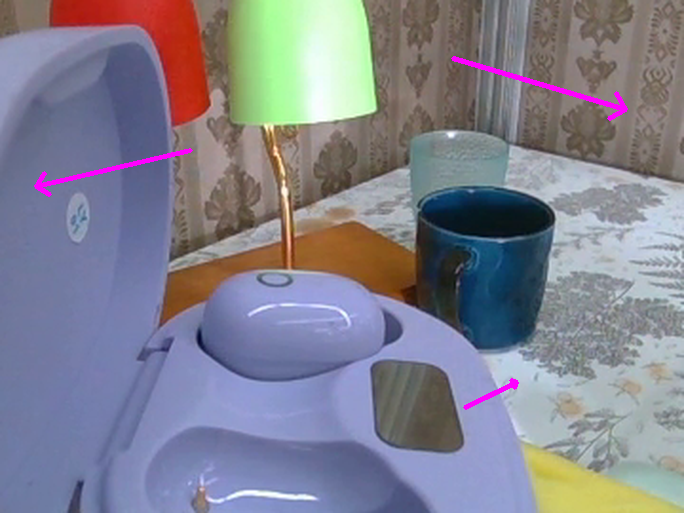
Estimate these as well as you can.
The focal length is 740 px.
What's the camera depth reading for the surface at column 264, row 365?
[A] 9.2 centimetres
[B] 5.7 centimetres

A

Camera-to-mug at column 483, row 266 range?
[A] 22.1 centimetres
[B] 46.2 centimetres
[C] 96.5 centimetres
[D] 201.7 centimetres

B

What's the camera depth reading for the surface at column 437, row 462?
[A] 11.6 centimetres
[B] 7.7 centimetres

B

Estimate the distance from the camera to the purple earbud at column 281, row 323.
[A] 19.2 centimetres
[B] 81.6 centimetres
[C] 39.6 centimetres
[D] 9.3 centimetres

D

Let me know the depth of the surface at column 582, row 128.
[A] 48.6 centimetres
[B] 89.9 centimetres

B

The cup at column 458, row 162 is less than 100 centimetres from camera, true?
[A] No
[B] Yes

B

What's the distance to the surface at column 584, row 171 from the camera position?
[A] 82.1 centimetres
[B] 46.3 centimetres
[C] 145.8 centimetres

A

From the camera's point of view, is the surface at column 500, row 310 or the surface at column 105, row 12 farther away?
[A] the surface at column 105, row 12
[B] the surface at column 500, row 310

B

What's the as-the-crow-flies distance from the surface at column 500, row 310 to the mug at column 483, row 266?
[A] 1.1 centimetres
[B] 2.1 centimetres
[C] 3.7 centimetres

C

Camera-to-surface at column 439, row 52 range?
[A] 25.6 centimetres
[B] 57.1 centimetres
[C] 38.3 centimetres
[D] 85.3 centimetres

D

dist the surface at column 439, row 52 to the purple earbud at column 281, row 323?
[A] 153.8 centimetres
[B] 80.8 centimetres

B

